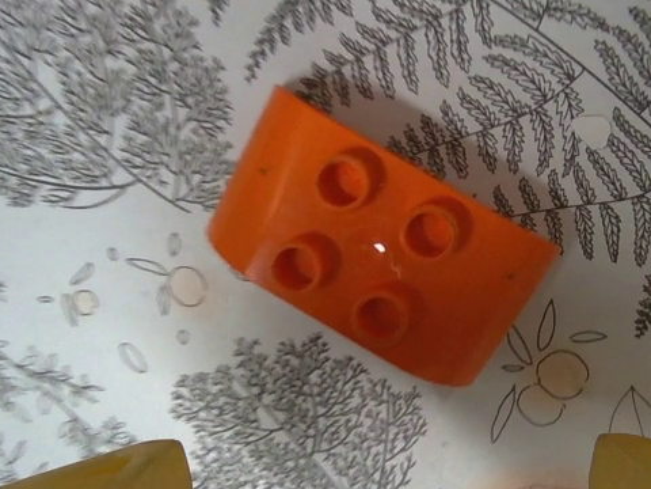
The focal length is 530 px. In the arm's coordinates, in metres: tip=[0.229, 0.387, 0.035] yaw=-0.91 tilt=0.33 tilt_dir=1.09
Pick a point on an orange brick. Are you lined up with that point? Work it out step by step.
Orange brick: at (380, 261)
Going straight down, the gripper lands at: (402, 412)
Gap right in the picture ≈ -0.001 m
Gap up in the picture ≈ 0.035 m
Picture right, in the arm's axes = (cos(yaw), sin(yaw)) = (cos(-0.91), sin(-0.91)) = (0.614, -0.790)
Picture up, in the arm's axes = (-sin(yaw), cos(yaw)) = (0.790, 0.614)
Move = gap right × picture right + gap up × picture up = -0.001 × (0.614, -0.790) + 0.035 × (0.790, 0.614) = (0.027, 0.022) m
Goal = tip + move = (0.229, 0.387) + (0.027, 0.022) = (0.256, 0.409) m
Length of the move = √(0.027² + 0.022²) = 0.035 m
Lined up (within 0.02 m)? 0.035 ≥ 0.02, so no
